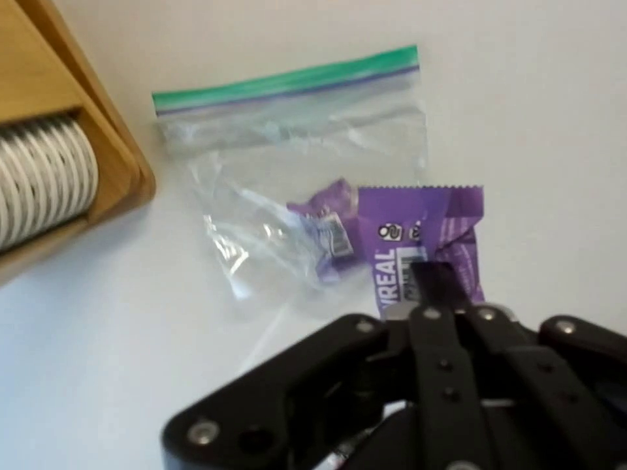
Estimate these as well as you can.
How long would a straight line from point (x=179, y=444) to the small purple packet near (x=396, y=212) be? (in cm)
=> about 11.1 cm
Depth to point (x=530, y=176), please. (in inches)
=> about 11.3 in
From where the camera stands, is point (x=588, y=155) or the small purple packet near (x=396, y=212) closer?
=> the small purple packet near (x=396, y=212)
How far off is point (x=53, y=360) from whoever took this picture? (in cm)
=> about 49.7 cm
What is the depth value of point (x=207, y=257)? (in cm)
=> about 38.8 cm
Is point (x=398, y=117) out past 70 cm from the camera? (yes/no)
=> no
